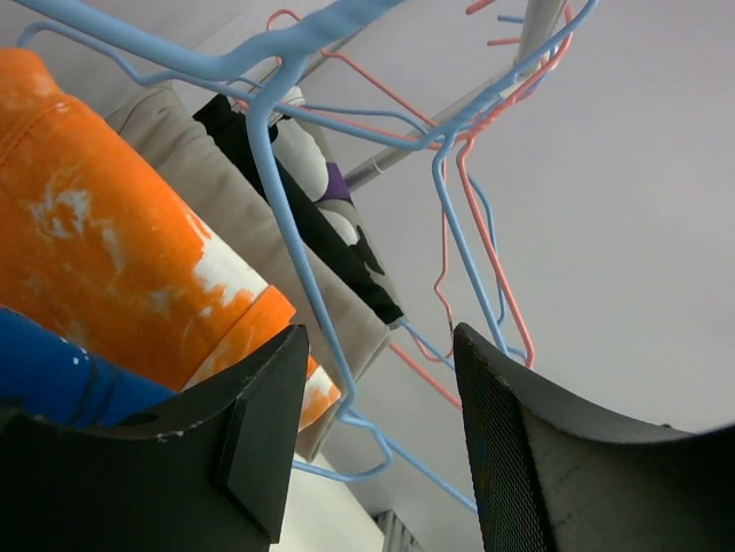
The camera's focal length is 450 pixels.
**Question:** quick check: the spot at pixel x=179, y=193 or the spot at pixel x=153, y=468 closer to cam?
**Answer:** The spot at pixel x=153, y=468.

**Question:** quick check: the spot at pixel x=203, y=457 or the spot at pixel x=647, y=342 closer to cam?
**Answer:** The spot at pixel x=203, y=457.

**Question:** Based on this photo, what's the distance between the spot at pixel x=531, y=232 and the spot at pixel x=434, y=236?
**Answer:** Roughly 14.4 centimeters.

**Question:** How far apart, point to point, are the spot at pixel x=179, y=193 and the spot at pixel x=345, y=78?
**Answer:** Roughly 42.8 centimeters.

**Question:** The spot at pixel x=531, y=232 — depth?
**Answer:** Roughly 63.3 centimeters.

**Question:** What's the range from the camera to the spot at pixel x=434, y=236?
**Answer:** Roughly 70.0 centimeters.

